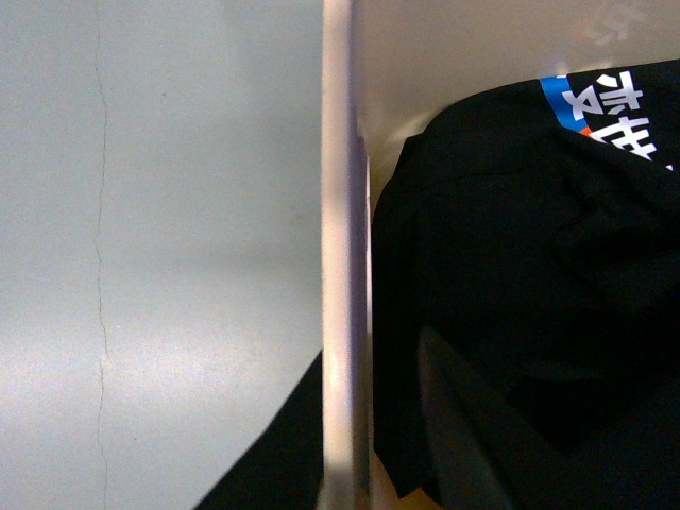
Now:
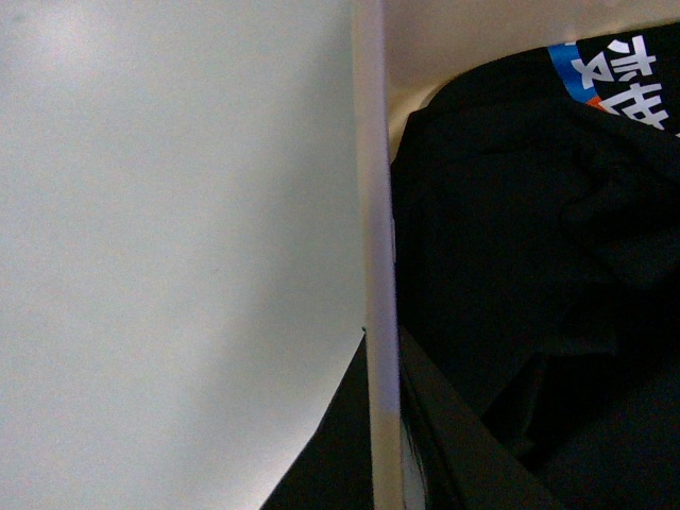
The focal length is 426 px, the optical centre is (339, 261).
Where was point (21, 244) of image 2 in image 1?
out of view
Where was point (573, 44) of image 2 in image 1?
[563, 77]
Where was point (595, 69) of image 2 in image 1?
[585, 101]
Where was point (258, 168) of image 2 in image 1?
[227, 203]
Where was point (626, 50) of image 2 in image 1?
[614, 84]
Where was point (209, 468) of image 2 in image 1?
out of view
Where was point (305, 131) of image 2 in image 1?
[277, 163]
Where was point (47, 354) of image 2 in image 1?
out of view
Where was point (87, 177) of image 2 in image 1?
[43, 215]
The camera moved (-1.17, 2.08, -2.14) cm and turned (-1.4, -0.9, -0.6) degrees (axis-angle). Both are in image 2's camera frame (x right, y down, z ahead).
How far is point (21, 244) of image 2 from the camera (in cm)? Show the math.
Match in image 1: out of view, so can't triangulate
Depth by eye ≈ 31.0 cm
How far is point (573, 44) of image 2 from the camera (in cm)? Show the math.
Match in image 1: (563, 77)
Lens distortion: small
Without the rotation = (563, 77) rotated by (1.4, 0.9, 0.6) degrees = (576, 65)
Shift in y = 65 − 44 = 21 px
Pixels from centre = 65 − 261 = -196 px
Depth = (focal length × move down − pixels from centre × move ahead) / shift = (426 × 2.08 − (-196) × (-2.14)) / 21 = (886.08 − 419.44) / 21 = 466.64 / 21 = 22.2 cm
